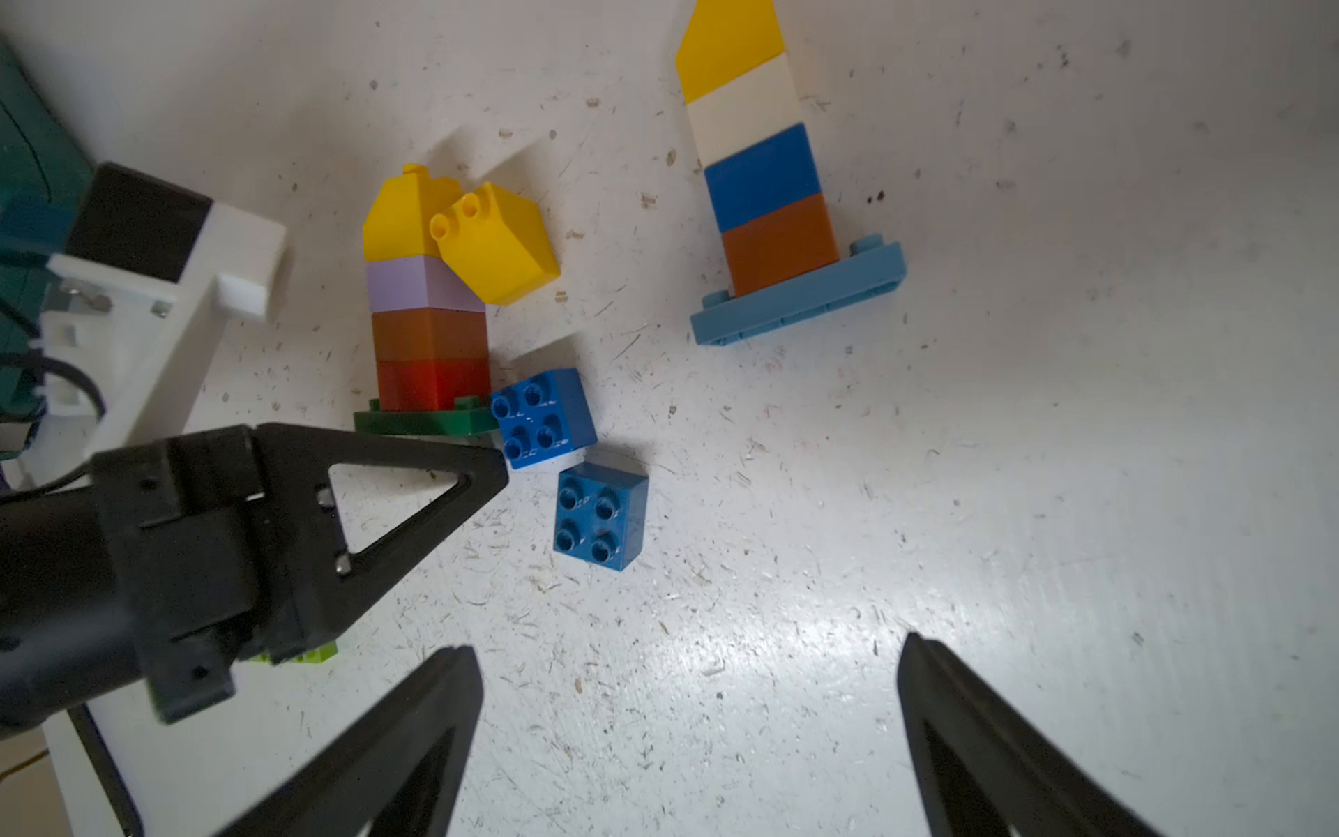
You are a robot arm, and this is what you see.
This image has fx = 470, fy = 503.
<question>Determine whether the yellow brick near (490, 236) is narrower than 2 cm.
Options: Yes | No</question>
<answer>No</answer>
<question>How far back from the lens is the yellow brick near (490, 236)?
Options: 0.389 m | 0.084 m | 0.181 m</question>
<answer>0.181 m</answer>
